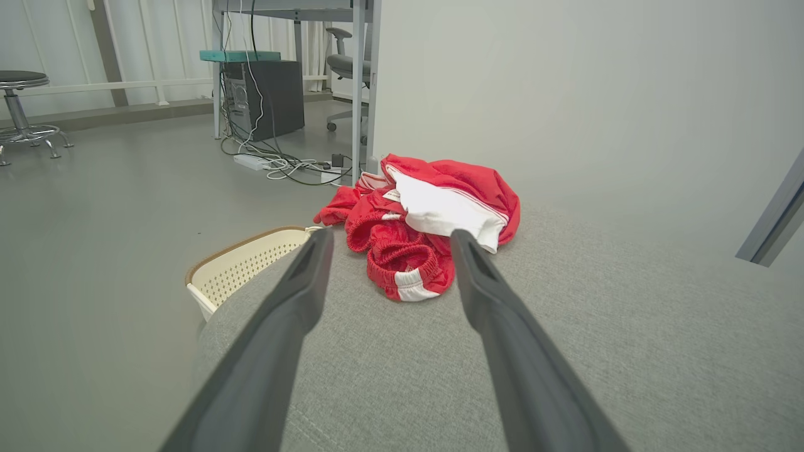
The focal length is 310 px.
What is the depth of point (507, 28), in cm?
72.4
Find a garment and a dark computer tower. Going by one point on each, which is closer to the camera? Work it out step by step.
Garment: at (409, 204), depth: about 30.5 cm
Dark computer tower: at (277, 74), depth: about 197.7 cm
Comparison: 30.5 < 197.7
Closer to the camera: garment
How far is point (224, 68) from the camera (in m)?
1.84
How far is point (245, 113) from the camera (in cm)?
190.9
